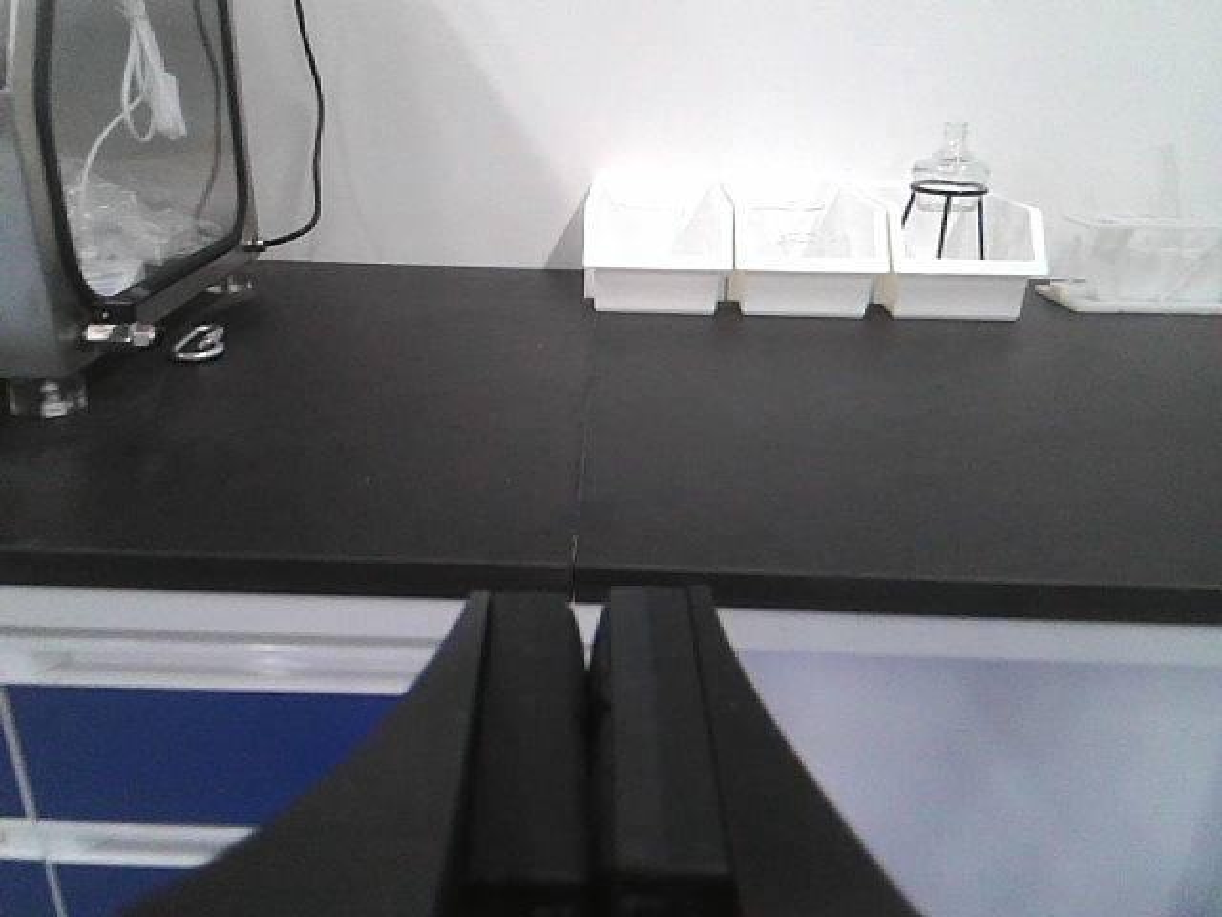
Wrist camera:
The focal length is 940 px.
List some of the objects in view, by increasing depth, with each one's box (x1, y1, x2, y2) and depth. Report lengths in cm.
clear plastic bag: [61, 159, 221, 296], 80.0 cm
metal vacuum desiccator cabinet: [0, 0, 256, 386], 82.7 cm
small metal clamp: [170, 325, 225, 363], 84.6 cm
white coiled cable: [76, 0, 187, 239], 85.6 cm
white plastic bin: [871, 187, 1048, 321], 97.2 cm
clear glass bottle: [913, 122, 991, 210], 99.6 cm
white plastic bin: [1041, 216, 1222, 315], 103.6 cm
white plastic bin: [727, 176, 890, 319], 108.1 cm
white plastic bin: [584, 170, 733, 315], 114.0 cm

